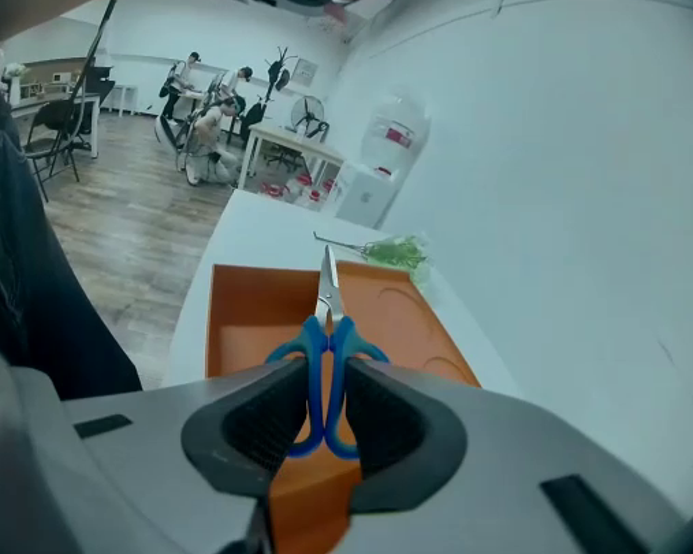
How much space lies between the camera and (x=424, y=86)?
1.01 m

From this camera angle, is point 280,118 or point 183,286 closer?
point 183,286

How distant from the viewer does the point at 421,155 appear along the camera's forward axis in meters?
1.02

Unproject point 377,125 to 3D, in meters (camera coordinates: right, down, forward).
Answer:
(0.192, -0.835, 0.974)

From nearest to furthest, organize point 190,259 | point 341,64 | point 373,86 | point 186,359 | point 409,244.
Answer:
point 186,359, point 409,244, point 190,259, point 373,86, point 341,64

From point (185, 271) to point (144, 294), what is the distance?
0.27 meters

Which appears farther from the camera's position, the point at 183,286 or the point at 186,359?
the point at 183,286

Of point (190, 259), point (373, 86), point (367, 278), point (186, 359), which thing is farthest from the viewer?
point (373, 86)

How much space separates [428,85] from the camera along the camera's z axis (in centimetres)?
98.0

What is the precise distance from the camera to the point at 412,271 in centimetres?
43.6

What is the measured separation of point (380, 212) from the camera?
1.26 meters

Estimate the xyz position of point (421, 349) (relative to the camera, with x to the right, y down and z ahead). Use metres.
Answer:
(0.085, 0.082, 0.227)

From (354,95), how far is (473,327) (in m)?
2.94

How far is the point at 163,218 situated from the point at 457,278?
184.5 cm

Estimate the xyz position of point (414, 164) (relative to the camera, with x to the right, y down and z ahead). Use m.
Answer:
(0.402, -0.631, 1.062)

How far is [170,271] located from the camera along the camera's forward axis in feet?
3.03

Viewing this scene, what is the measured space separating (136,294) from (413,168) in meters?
1.63

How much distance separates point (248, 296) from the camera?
0.22 meters

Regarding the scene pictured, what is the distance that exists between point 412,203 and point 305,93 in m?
4.16

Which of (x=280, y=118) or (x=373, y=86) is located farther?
(x=280, y=118)

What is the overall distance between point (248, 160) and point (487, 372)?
1964 mm

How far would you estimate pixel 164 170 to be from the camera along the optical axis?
151.1 cm

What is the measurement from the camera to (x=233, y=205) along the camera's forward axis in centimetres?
37.0
